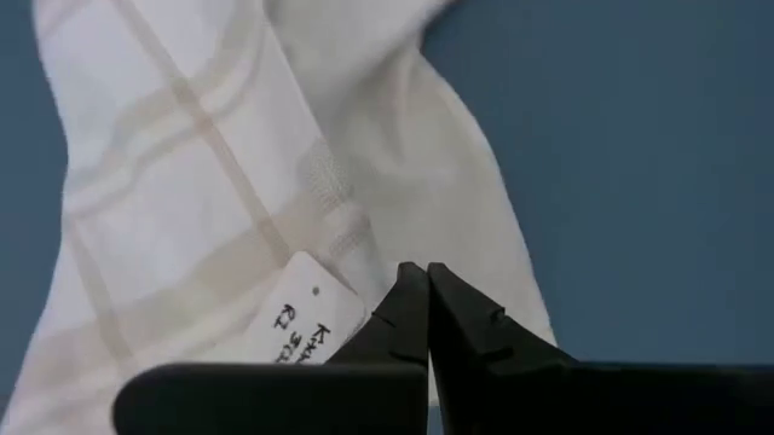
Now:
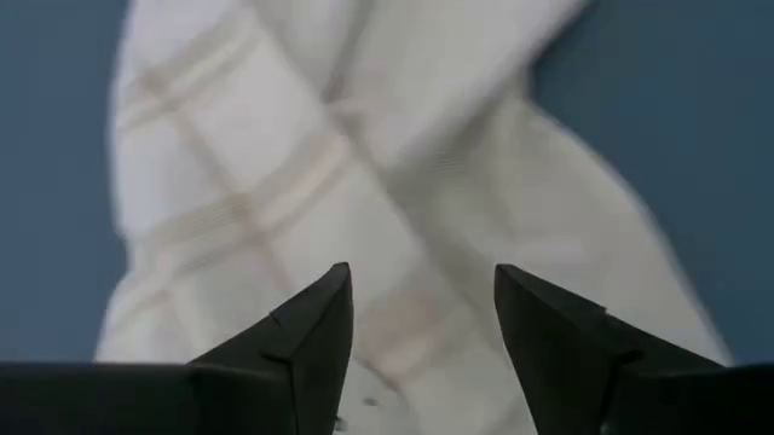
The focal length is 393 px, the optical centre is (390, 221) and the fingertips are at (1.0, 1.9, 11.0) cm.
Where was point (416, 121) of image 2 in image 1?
[346, 66]
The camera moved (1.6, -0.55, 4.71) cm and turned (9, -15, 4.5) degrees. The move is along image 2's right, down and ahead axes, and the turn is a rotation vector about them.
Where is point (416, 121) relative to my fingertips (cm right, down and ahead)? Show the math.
In image 1: (346, 66)
Lens distortion: small
With the camera's turn undone = (346, 66) rotated by (-9, 15, -4.5) degrees = (440, 133)
Disparity in x = 440 - 416 = 24 px
Pixels from centre = 440 - 390 = 50 px
Depth = (focal length * move right - pixels from centre * move ahead) / disparity = (393 * 1.6 - 50 * 4.71) / 24 = (628.8 - 235.5) / 24 = 393.3 / 24 = 16.4 cm
Right of the camera = (x - centre x) * depth / focal length = (416 - 390) * 16.4 / 393 = 1.1 cm
Down from the camera = (y - centre y) * depth / focal length = (121 - 221) * 16.4 / 393 = -4.2 cm
Offset = (right, down, depth) - fingertips = (1.1, -4.2, 16.4) - (1.0, 1.9, 11.0) = (0.1, -6.1, 5.4) cm
Is that point where the fingertips would close? no
